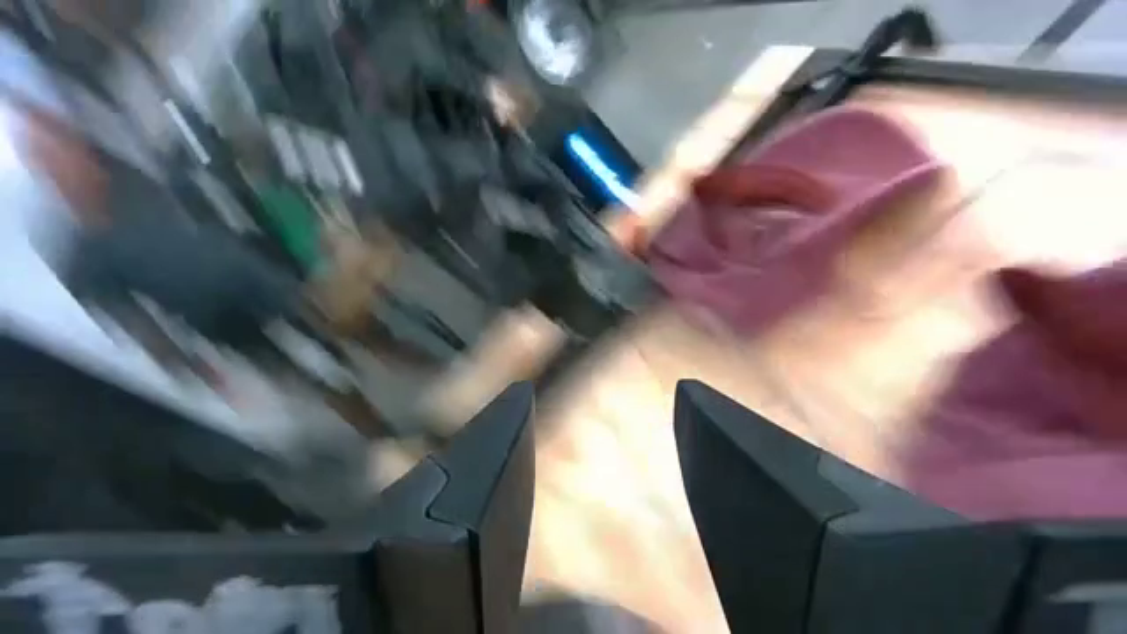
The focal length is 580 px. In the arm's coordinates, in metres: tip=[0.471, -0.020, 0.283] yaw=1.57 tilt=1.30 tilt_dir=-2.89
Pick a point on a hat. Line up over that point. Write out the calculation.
Hat: pixel (736, 236)
Where the gripper would land: below the picture
Offset right in the picture ≈ -0.024 m
Offset up in the picture ≈ 0.367 m
Picture right, in the arm's axes = (cos(yaw), sin(yaw)) = (cos(1.57), sin(1.57)) = (0.001, 1.000)
Picture up, in the arm's axes = (-sin(yaw), cos(yaw)) = (-1.000, 0.001)
Move = offset right * picture right + offset up * picture up = -0.024 * (0.001, 1.000) + 0.367 * (-1.000, 0.001) = (-0.367, -0.024) m
New position = tip + move = (0.471, -0.020) + (-0.367, -0.024) = (0.104, -0.044) m
Distance to move = sqrt((-0.367)^2 + (-0.024)^2) = 0.368 m
Already lined up (within 0.02 m)? 0.368 >= 0.02, so no
